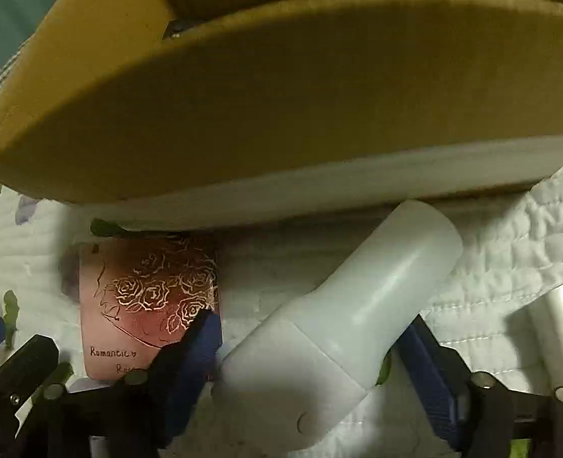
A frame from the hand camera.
Find the difference in distance from the camera, the surface at x=71, y=280 versus the white plastic bottle at pixel x=345, y=324. I need it in centimeters. Reply in plain English.

The front-to-back separation from the white plastic bottle at pixel x=345, y=324 back to the surface at x=71, y=280 is 7.0cm.

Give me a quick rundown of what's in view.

A white bottle-shaped object lies between two dark gripper fingers on a white quilted cloth with green leaf prints. A pink square packet with a rose design is to its left, and an open cardboard box fills the top of the view. Part of another white object shows at the right edge.

How far does the camera sit from the surface at x=494, y=203? I need it in centimeters. Reply in plain English.

Along the camera's viewing axis, the surface at x=494, y=203 is 11.8cm out.

Nearer to camera: the surface at x=283, y=237, or the surface at x=148, y=418? Reply in plain English.

Comparing how far the surface at x=283, y=237 and the surface at x=148, y=418 are from the camera, the nearer is the surface at x=148, y=418.

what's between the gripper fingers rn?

a white bottle-shaped object

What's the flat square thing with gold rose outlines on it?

It's a small pink packet with writing near the bottom that starts with "Romantic".

What distance separates the surface at x=263, y=306 from the camera? I need it in centimeters. Reply in plain English.

Measured from the camera, the surface at x=263, y=306 is 13.3cm away.

